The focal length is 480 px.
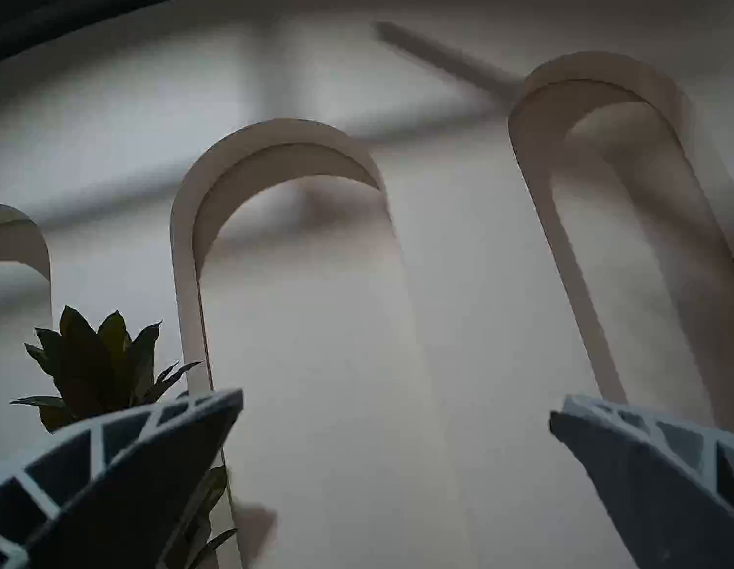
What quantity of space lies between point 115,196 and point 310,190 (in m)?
0.740

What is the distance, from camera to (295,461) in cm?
166.3

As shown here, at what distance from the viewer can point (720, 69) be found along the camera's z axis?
1.696 metres

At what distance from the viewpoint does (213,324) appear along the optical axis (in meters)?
1.817

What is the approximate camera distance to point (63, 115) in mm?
1910

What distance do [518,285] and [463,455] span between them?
1.894ft

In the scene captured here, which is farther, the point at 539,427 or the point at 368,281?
the point at 368,281

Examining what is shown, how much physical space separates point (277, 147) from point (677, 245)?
1675 millimetres

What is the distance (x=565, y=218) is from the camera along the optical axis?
5.891 ft

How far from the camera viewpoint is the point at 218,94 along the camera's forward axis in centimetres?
185.6

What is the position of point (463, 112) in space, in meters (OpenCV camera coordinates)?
(0.358, -0.647, 1.740)

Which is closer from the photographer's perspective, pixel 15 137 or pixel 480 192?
pixel 480 192

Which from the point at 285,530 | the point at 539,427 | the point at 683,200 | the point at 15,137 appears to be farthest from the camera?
the point at 15,137

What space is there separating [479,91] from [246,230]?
1.067 metres

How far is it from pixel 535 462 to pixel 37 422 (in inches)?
71.77

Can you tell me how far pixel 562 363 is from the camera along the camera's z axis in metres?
1.480

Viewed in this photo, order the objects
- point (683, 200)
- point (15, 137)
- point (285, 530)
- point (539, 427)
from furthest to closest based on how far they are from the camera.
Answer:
point (15, 137) > point (683, 200) > point (285, 530) > point (539, 427)

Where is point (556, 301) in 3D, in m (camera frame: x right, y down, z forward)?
(0.626, 0.061, 1.532)

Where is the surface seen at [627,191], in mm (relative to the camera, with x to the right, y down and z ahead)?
(1051, -371, 1798)

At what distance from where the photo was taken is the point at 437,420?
1.648m

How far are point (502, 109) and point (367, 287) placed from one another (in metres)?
0.852

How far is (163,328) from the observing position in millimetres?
1624

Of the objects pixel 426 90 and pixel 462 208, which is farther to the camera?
pixel 426 90
